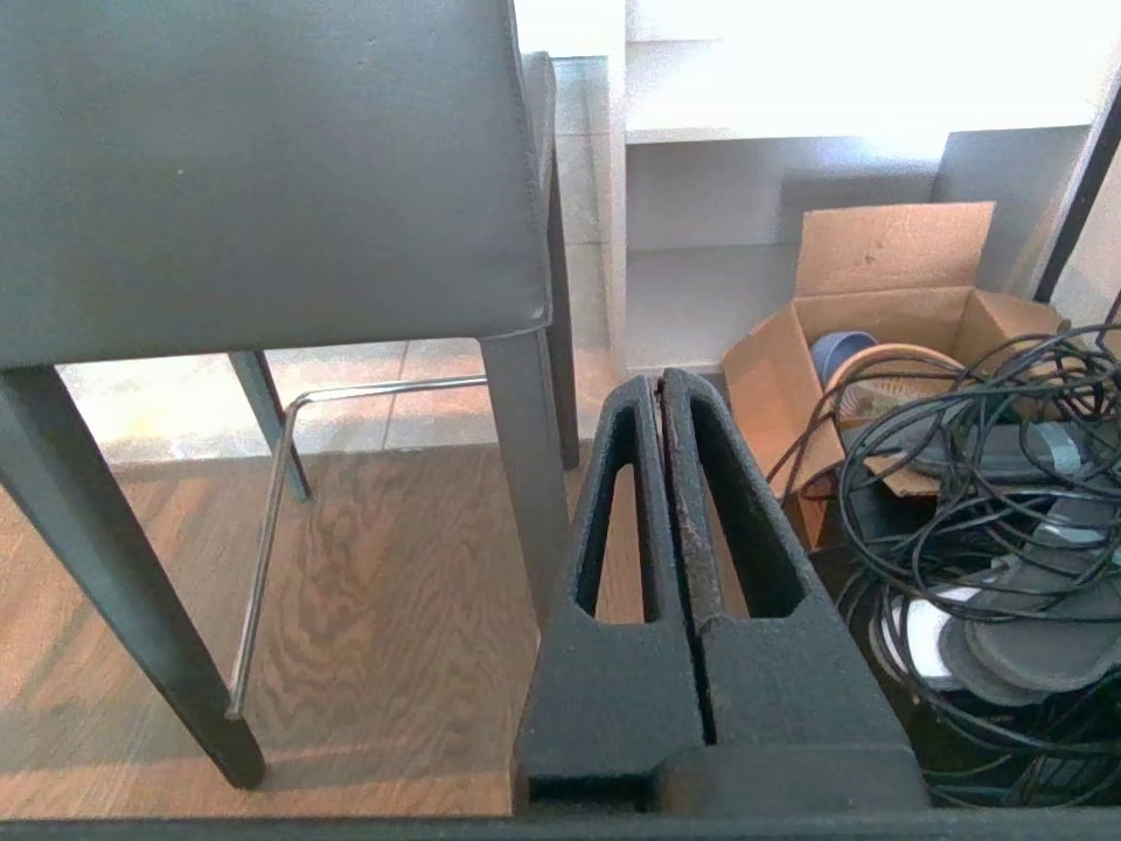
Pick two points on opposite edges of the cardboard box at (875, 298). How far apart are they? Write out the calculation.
Real span ≈ 35.5 cm
Opposite edges: (724, 372), (981, 247)
Span in the image = √((981 - 724)² + (372 - 247)²) = 286 px
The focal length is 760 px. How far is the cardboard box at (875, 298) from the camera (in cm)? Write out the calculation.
Distance = focal length · real span / span in the image = 760 · 35.5 / 286 = 94.3 cm
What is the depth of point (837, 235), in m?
0.933
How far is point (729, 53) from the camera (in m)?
1.018
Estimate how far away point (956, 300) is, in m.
0.996
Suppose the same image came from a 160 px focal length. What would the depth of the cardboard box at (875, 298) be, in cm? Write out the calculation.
Distance = focal length · real span / span in the image = 160 · 35.5 / 286 = 19.9 cm
